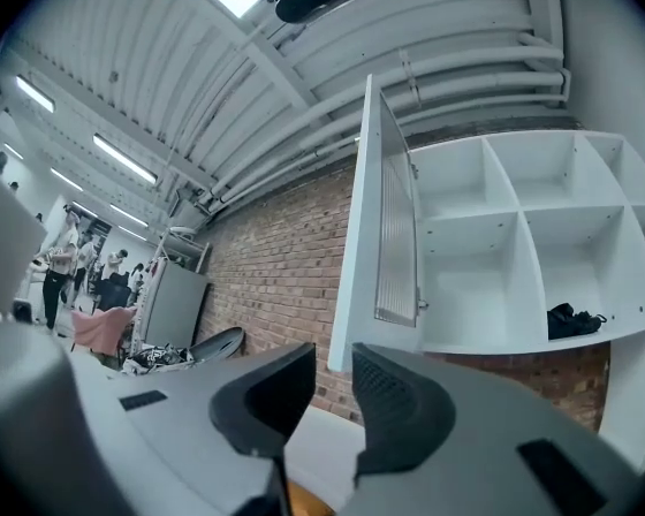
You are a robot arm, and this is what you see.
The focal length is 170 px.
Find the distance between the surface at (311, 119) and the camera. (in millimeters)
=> approx. 1021 mm
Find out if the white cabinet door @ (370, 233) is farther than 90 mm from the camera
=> yes
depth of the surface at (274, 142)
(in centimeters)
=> approx. 123.7 cm
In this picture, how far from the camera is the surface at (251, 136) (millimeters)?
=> approx. 1606 mm
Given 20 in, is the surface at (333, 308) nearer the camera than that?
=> no
